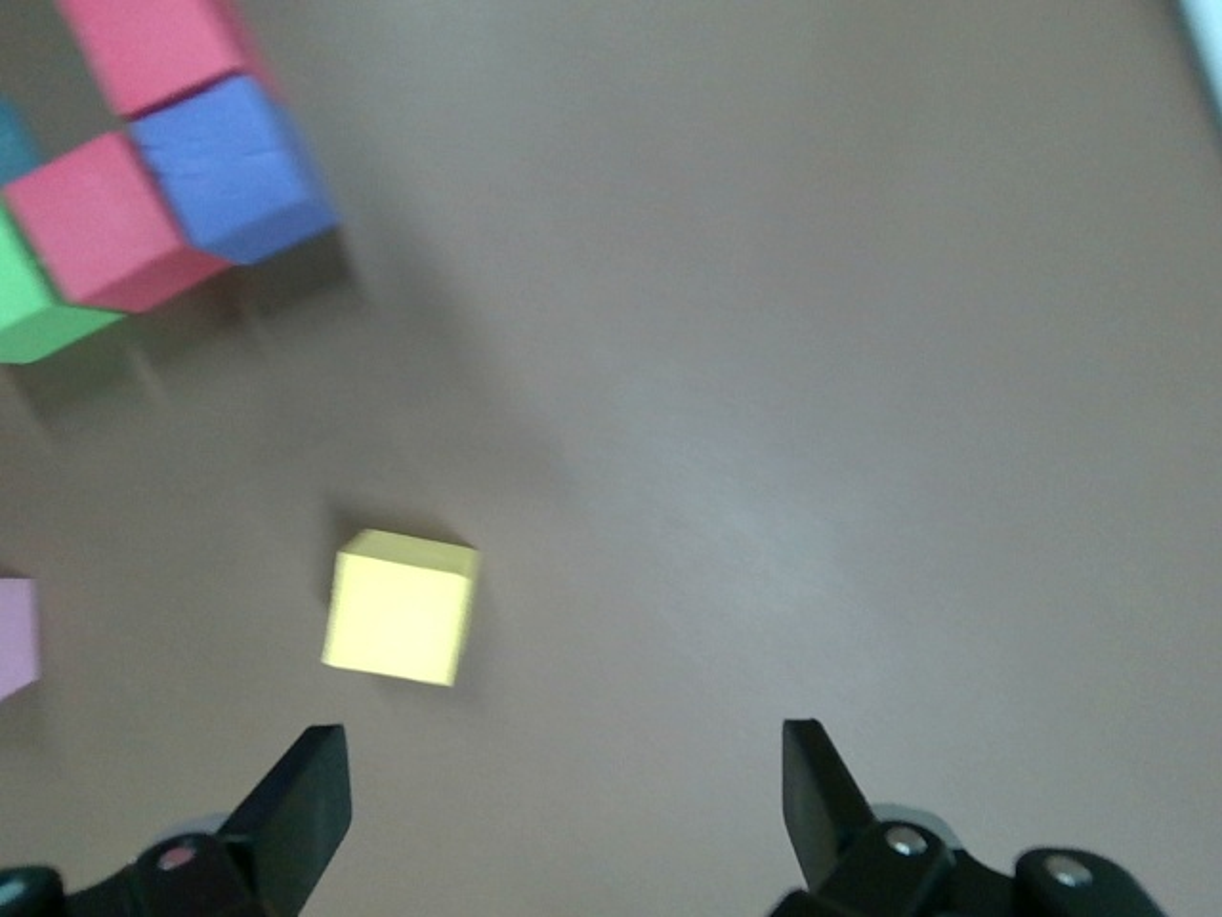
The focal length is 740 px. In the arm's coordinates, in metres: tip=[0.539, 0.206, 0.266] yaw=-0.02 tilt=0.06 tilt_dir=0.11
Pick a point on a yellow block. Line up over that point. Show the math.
Yellow block: pixel (401, 593)
Going straight down, the gripper lands at: (565, 513)
Gap right in the image ≈ -0.083 m
Gap up in the image ≈ -0.029 m
Image right, in the arm's axes = (cos(yaw), sin(yaw)) = (cos(-0.02), sin(-0.02)) = (1.000, -0.020)
Image up, in the arm's axes = (-sin(yaw), cos(yaw)) = (0.020, 1.000)
Move = gap right · image right + gap up · image up = -0.083 · (1.000, -0.020) + (-0.029) · (0.020, 1.000) = (-0.084, -0.027) m
New position = tip + move = (0.539, 0.206) + (-0.084, -0.027) = (0.455, 0.179) m
Length of the move = √((-0.084)² + (-0.027)²) = 0.088 m
Lined up before moving (within 0.02 m)? 0.088 ≥ 0.02, so no
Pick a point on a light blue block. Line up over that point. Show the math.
Light blue block: pixel (226, 157)
Going straight down, the gripper lands at: (565, 513)
Gap right in the image ≈ -0.157 m
Gap up in the image ≈ 0.184 m
Image right, in the arm's axes = (cos(yaw), sin(yaw)) = (cos(-0.02), sin(-0.02)) = (1.000, -0.020)
Image up, in the arm's axes = (-sin(yaw), cos(yaw)) = (0.020, 1.000)
Move = gap right · image right + gap up · image up = -0.157 · (1.000, -0.020) + 0.184 · (0.020, 1.000) = (-0.153, 0.187) m
New position = tip + move = (0.539, 0.206) + (-0.153, 0.187) = (0.386, 0.393) m
Length of the move = √((-0.153)² + 0.187²) = 0.242 m
Lined up before moving (within 0.02 m)? 0.242 ≥ 0.02, so no
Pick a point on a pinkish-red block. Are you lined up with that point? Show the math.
Pinkish-red block: pixel (90, 211)
Going straight down, the gripper lands at: (565, 513)
Gap right in the image ≈ -0.220 m
Gap up in the image ≈ 0.160 m
Image right, in the arm's axes = (cos(yaw), sin(yaw)) = (cos(-0.02), sin(-0.02)) = (1.000, -0.020)
Image up, in the arm's axes = (-sin(yaw), cos(yaw)) = (0.020, 1.000)
Move = gap right · image right + gap up · image up = -0.220 · (1.000, -0.020) + 0.160 · (0.020, 1.000) = (-0.217, 0.164) m
New position = tip + move = (0.539, 0.206) + (-0.217, 0.164) = (0.322, 0.370) m
Length of the move = √((-0.217)² + 0.164²) = 0.272 m
Lined up (within 0.02 m)? 0.272 ≥ 0.02, so no
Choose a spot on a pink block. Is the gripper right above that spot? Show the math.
Pink block: pixel (20, 619)
Going straight down, the gripper lands at: (565, 513)
Gap right in the image ≈ -0.304 m
Gap up in the image ≈ -0.051 m
Image right, in the arm's axes = (cos(yaw), sin(yaw)) = (cos(-0.02), sin(-0.02)) = (1.000, -0.020)
Image up, in the arm's axes = (-sin(yaw), cos(yaw)) = (0.020, 1.000)
Move = gap right · image right + gap up · image up = -0.304 · (1.000, -0.020) + (-0.051) · (0.020, 1.000) = (-0.305, -0.045) m
New position = tip + move = (0.539, 0.206) + (-0.305, -0.045) = (0.234, 0.161) m
Length of the move = √((-0.305)² + (-0.045)²) = 0.308 m
Lined up (within 0.02 m)? 0.308 ≥ 0.02, so no
